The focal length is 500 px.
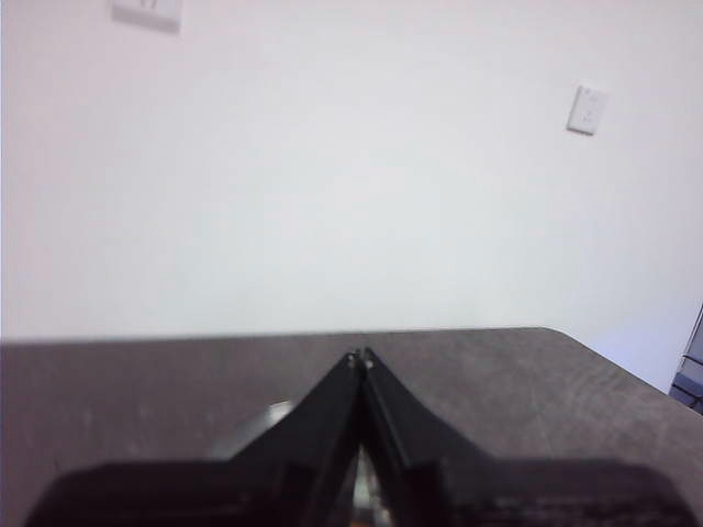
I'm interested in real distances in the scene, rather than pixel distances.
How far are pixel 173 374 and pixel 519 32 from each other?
0.835 metres

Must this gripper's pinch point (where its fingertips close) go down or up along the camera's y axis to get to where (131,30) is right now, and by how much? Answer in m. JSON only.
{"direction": "up", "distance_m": 0.348}

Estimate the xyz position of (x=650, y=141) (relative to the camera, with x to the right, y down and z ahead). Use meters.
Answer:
(0.662, -0.281, 1.141)

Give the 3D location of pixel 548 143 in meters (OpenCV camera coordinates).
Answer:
(0.391, -0.251, 1.037)

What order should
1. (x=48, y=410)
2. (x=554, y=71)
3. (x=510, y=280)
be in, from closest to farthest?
(x=48, y=410) → (x=554, y=71) → (x=510, y=280)

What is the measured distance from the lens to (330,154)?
0.863m

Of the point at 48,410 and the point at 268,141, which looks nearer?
the point at 48,410

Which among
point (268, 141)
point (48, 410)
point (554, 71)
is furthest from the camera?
point (554, 71)

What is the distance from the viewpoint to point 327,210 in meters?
0.899

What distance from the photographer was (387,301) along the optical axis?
102.6 centimetres

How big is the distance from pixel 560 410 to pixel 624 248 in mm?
585

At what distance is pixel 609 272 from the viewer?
1.255 metres

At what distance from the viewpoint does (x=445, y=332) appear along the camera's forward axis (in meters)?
1.062

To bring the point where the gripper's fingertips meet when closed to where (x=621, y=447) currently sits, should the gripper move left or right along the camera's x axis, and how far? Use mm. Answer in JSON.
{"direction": "right", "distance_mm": 399}

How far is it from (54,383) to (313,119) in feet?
1.774

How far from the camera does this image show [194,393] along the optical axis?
687mm

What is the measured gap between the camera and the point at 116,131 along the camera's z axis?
72.3 centimetres

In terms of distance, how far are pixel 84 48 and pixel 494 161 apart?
72.7cm

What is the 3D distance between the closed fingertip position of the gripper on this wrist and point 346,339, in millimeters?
809

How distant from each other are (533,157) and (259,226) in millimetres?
582

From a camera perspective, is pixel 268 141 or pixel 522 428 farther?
pixel 268 141

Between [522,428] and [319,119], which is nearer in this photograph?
[522,428]

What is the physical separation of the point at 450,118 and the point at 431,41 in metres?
0.139

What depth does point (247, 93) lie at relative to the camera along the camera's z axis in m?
0.776

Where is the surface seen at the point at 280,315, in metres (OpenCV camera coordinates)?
(-0.148, 0.097, 0.933)

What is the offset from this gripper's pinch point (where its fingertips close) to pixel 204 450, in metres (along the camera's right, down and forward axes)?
(-0.181, 0.192, 0.455)

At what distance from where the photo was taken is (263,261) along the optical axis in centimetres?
88.2
